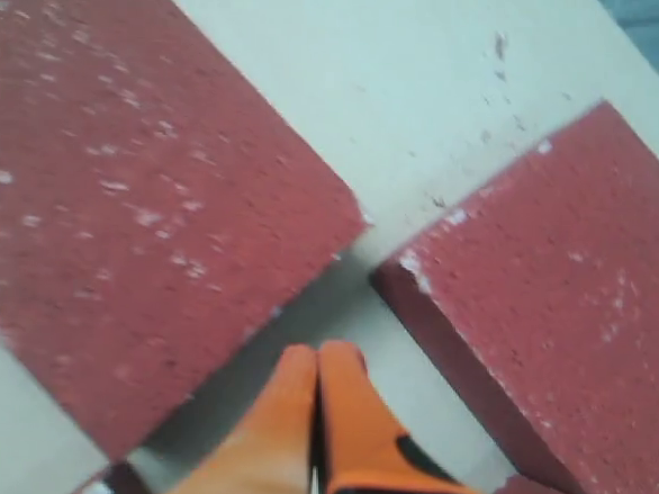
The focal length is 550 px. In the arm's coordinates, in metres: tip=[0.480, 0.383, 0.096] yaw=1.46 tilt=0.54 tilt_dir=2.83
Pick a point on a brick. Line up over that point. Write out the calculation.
Brick: pixel (541, 295)
Where the gripper would land: (295, 366)
Error right in the picture ≈ 0.092 m
Error up in the picture ≈ 0.026 m
Picture right, in the arm's axes = (cos(yaw), sin(yaw)) = (cos(1.46), sin(1.46)) = (0.111, 0.994)
Picture up, in the arm's axes = (-sin(yaw), cos(yaw)) = (-0.994, 0.111)
Move = error right * picture right + error up * picture up = 0.092 * (0.111, 0.994) + 0.026 * (-0.994, 0.111) = (-0.016, 0.094) m
New position = tip + move = (0.480, 0.383) + (-0.016, 0.094) = (0.464, 0.477) m
Distance to move = sqrt((-0.016)^2 + 0.094^2) = 0.095 m
Lined up to begin with (within 0.02 m)? 0.095 >= 0.02, so no
